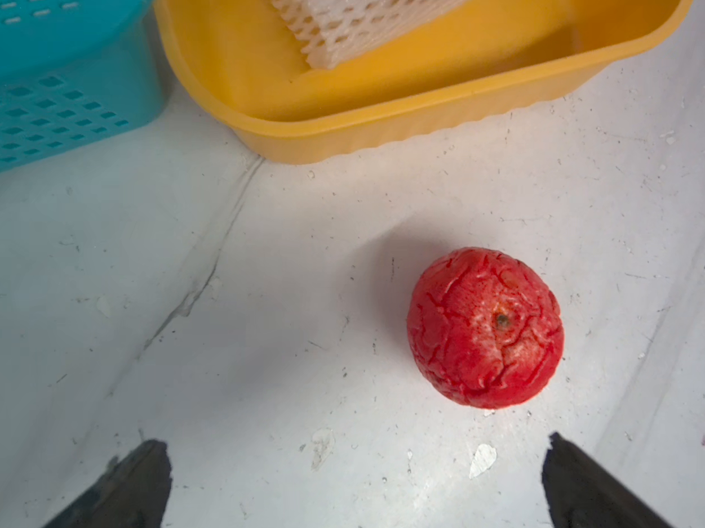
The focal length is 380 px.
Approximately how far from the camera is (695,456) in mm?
209

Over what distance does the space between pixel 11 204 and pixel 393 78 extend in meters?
0.21

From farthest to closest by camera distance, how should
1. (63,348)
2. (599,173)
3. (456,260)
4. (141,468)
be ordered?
(599,173) > (63,348) > (456,260) > (141,468)

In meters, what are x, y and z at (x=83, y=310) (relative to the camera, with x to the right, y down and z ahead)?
(-0.135, 0.022, 0.197)

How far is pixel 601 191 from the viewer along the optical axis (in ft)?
0.73

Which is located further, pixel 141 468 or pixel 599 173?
pixel 599 173

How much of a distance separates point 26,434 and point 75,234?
0.304ft

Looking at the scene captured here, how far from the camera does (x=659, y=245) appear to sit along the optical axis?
0.22m

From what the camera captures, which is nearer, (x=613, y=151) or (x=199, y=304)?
(x=199, y=304)

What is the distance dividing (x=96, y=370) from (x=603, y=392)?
10.51 inches

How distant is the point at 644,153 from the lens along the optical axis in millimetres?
227

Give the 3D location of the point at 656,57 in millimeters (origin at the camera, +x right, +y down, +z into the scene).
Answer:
(197, -126, 235)

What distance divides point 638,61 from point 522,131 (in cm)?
9.5

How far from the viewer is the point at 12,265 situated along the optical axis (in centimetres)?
19.7

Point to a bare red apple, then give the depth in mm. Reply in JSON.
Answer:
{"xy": [484, 327], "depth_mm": 148}

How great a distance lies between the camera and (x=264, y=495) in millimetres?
193

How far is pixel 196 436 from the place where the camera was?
0.637ft

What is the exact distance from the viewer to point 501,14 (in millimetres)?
226
